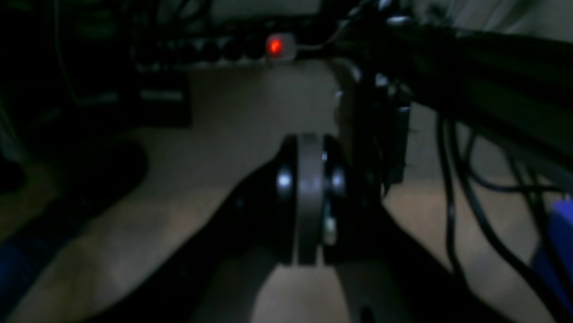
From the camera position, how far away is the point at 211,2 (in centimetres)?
51.3

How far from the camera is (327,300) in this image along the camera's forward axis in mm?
678

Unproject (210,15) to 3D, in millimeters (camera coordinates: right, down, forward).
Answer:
(-121, -235, 520)

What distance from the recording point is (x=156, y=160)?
0.621m

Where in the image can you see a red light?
(275, 46)

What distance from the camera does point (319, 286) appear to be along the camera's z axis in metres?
0.669

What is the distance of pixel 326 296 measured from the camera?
675mm

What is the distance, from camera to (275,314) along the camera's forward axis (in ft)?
2.287

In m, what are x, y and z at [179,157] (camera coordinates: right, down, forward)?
(-0.207, -0.007, 0.617)

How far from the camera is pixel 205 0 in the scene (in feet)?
1.685

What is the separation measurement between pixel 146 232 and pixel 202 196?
161 millimetres

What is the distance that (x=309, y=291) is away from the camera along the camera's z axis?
0.674m
